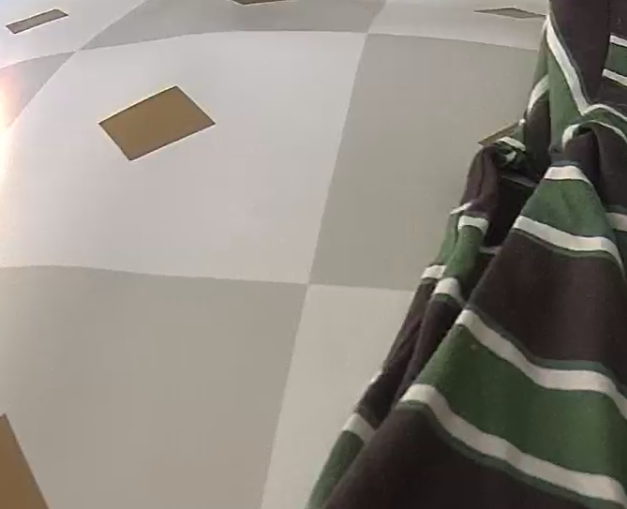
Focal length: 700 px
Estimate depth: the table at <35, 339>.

Maybe 22 centimetres.

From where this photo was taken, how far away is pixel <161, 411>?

About 19 centimetres from the camera.

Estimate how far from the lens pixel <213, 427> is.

19 centimetres or so.

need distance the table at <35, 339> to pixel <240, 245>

About 8 centimetres, straight-line.

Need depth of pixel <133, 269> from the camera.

I'd say 24 centimetres.

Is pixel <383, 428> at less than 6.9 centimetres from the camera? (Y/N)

N

